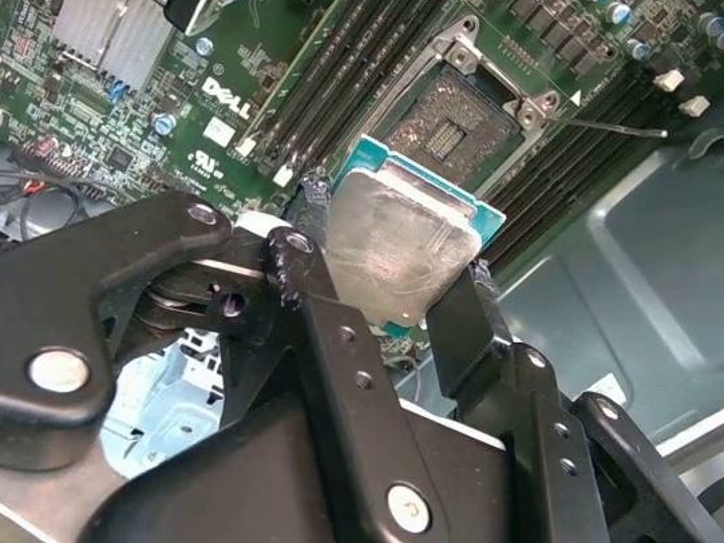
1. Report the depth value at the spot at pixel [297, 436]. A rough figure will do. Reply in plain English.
Roughly 3 inches from the viewpoint.
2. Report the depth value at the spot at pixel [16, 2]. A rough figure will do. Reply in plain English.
Roughly 9 inches from the viewpoint.
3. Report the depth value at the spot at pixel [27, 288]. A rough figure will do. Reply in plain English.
Roughly 3 inches from the viewpoint.
